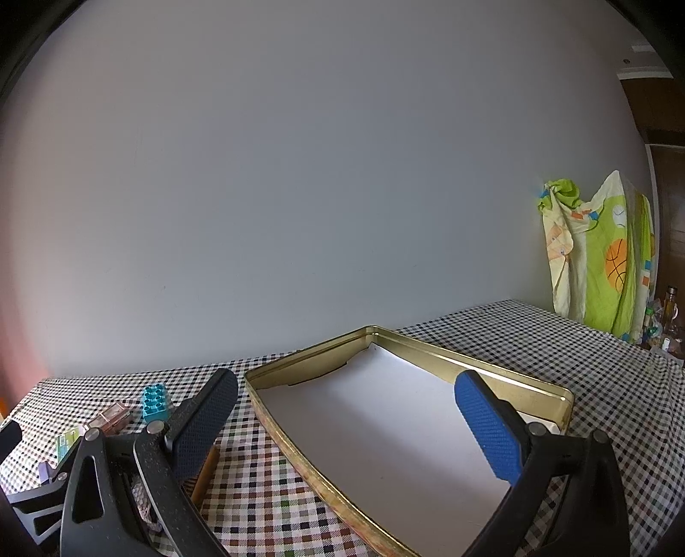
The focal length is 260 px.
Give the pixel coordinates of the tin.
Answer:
(299, 446)

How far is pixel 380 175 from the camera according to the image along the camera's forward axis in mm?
425

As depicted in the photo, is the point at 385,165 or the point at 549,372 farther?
the point at 385,165

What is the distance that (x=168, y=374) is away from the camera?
35.8 cm

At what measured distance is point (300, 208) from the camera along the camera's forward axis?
40.5 cm

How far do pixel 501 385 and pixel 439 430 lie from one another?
0.256ft

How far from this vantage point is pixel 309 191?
402 mm

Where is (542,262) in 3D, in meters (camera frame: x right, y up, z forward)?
(0.555, 0.085, 0.588)

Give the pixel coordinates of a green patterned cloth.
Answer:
(600, 256)

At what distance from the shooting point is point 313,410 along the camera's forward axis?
0.895 ft

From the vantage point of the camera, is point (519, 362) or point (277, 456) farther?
point (519, 362)

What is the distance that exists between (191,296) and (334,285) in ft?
0.807

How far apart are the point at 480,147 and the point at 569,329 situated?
0.424 m

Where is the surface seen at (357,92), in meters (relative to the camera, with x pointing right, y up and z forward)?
(0.023, 0.361, 0.375)

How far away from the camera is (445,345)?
40.6cm

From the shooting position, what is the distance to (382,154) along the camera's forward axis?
0.417m

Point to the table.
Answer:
[600,368]

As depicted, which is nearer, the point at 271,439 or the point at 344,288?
the point at 271,439

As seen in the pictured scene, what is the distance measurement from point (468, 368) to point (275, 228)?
0.340 metres

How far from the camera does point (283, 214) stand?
0.400 m
